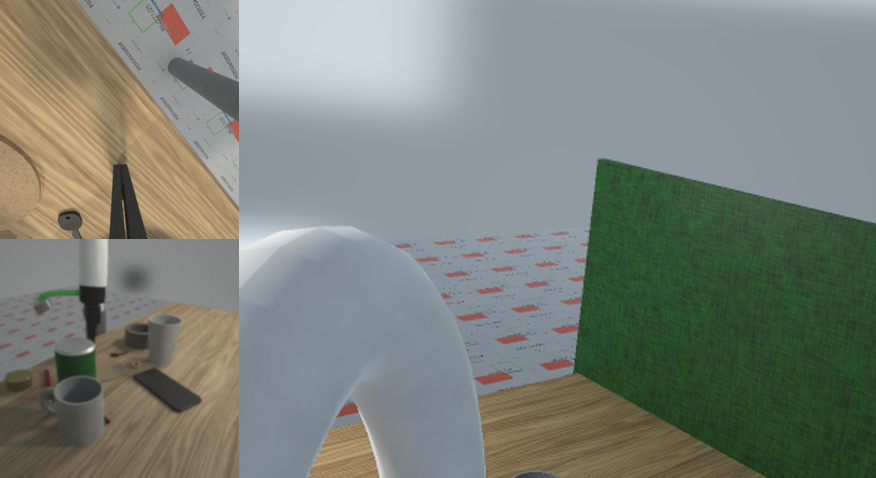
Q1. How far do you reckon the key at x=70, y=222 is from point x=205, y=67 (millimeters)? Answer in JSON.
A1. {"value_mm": 1042}

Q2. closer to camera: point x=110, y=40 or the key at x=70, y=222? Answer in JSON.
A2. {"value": "key at x=70, y=222"}

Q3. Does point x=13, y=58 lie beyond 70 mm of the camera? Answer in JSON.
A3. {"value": true}

